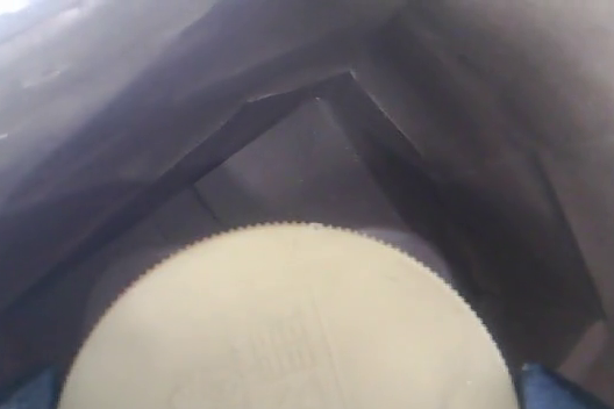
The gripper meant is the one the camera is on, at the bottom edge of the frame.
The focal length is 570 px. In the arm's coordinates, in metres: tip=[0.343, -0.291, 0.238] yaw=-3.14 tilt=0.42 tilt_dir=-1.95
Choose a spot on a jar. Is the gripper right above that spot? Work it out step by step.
Jar: at (285, 395)
Going straight down, the gripper lands at: (291, 405)
Error right in the picture ~ -0.006 m
Error up in the picture ~ 0.008 m
Picture right, in the arm's axes = (cos(yaw), sin(yaw)) = (cos(-3.14), sin(-3.14)) = (-1.000, -0.002)
Picture up, in the arm's axes = (-sin(yaw), cos(yaw)) = (0.002, -1.000)
Move = error right * picture right + error up * picture up = -0.006 * (-1.000, -0.002) + 0.008 * (0.002, -1.000) = (0.006, -0.008) m
New position = tip + move = (0.343, -0.291) + (0.006, -0.008) = (0.349, -0.299) m
Distance to move = sqrt(0.006**2 + (-0.008)**2) = 0.010 m
Lined up (within 0.02 m)? 0.010 < 0.02, so yes
